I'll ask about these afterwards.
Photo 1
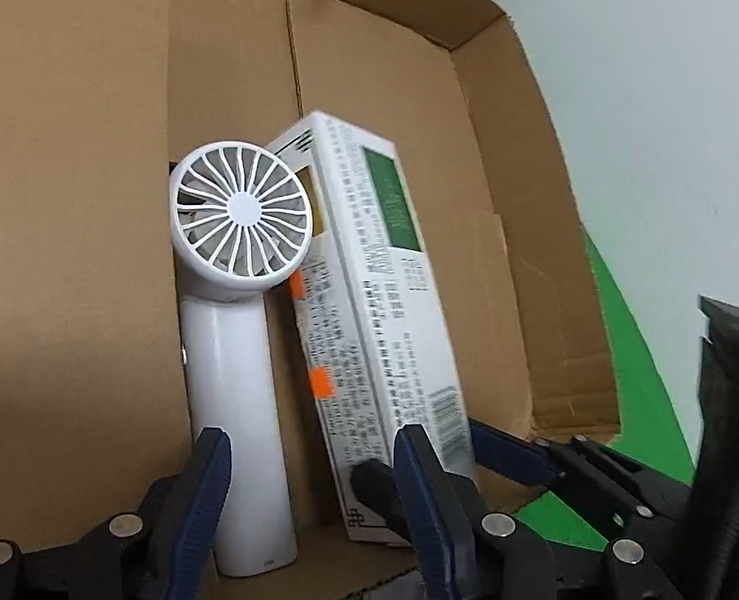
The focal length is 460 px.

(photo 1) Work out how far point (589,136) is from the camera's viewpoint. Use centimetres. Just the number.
72.7

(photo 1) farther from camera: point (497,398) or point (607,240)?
point (607,240)

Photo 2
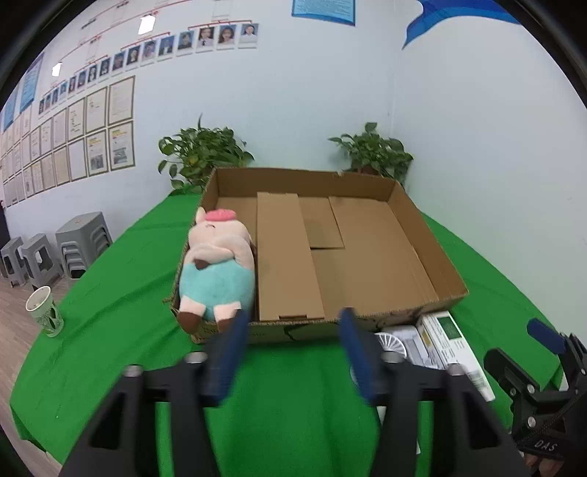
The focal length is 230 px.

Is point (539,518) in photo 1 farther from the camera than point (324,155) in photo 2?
no

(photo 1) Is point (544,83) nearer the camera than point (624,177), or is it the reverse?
point (624,177)

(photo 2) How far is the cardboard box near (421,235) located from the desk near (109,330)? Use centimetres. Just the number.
69.0

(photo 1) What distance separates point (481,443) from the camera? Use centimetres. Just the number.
20.9

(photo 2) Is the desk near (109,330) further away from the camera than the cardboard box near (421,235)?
no

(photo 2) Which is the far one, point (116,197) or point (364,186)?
point (116,197)

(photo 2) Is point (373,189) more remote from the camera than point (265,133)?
no

